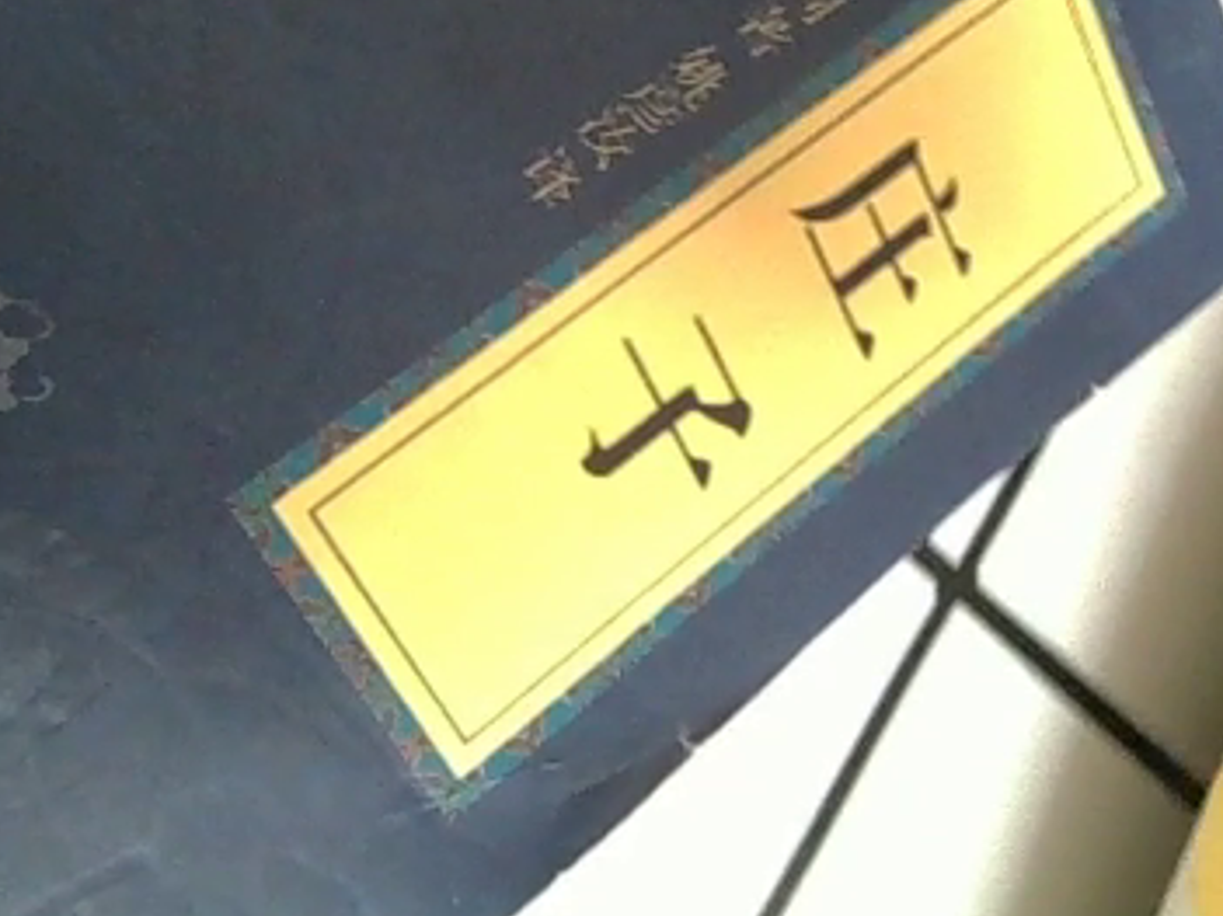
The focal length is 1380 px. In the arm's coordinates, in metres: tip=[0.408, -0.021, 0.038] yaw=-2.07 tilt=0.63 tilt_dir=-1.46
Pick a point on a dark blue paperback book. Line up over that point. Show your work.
Dark blue paperback book: pixel (280, 1)
Spot straight below the gripper: (402, 717)
Offset right in the picture ≈ -0.010 m
Offset up in the picture ≈ 0.056 m
Picture right, in the arm's axes = (cos(yaw), sin(yaw)) = (cos(-2.07), sin(-2.07)) = (-0.479, -0.878)
Picture up, in the arm's axes = (-sin(yaw), cos(yaw)) = (0.878, -0.479)
Move = offset right · picture right + offset up · picture up = -0.010 · (-0.479, -0.878) + 0.056 · (0.878, -0.479) = (0.054, -0.018) m
Goal = tip + move = (0.408, -0.021) + (0.054, -0.018) = (0.462, -0.039) m
Length of the move = √(0.054² + (-0.018)²) = 0.057 m
Lined up before the move (within 0.02 m)? 0.057 ≥ 0.02, so no
